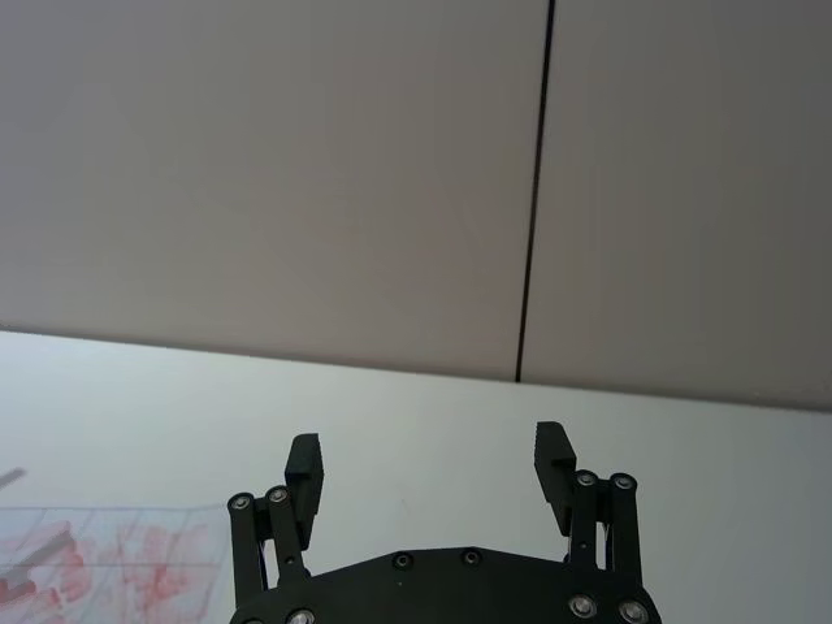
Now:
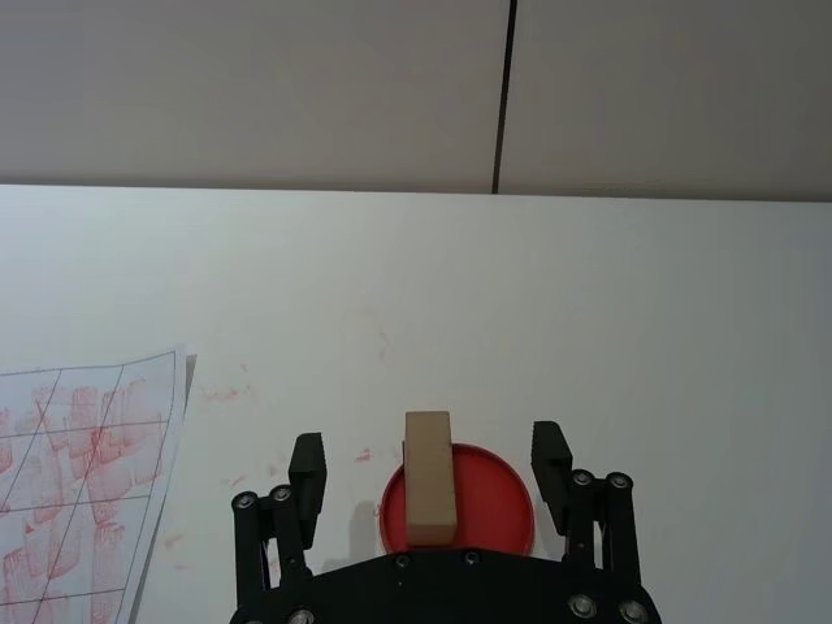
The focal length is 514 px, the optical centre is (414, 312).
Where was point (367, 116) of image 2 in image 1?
[412, 314]
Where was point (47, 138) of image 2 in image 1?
[163, 311]
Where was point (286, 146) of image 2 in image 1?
[346, 331]
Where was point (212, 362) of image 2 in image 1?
hidden
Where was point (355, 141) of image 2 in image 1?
[401, 331]
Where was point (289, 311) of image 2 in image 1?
[331, 475]
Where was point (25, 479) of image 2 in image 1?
[97, 606]
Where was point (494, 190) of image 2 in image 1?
[517, 377]
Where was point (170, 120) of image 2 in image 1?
[258, 305]
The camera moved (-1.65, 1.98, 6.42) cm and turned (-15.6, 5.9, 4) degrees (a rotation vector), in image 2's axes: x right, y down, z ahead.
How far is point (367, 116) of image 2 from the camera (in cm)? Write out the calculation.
In image 1: (412, 314)
Lens distortion: small
Without the rotation = (412, 314) rotated by (15.6, -5.9, -4) degrees = (353, 172)
Shift in y = 172 − 116 = 56 px
Pixels from centre = 172 − 312 = -140 px
Depth = (focal length × move down − pixels from centre × move ahead) / shift = (514 × 1.98 − (-140) × 6.42) / 56 = (1017.72 − (-898.8)) / 56 = 1916.52 / 56 = 34.2 cm
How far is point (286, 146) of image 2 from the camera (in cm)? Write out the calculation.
In image 1: (346, 331)
Lens distortion: small
Without the rotation = (346, 331) rotated by (15.6, -5.9, -4) degrees = (285, 195)
Shift in y = 195 − 146 = 49 px
Pixels from centre = 195 − 312 = -117 px
Depth = (focal length × move down − pixels from centre × move ahead) / shift = (514 × 1.98 − (-117) × 6.42) / 49 = (1017.72 − (-751.14)) / 49 = 1768.86 / 49 = 36.1 cm
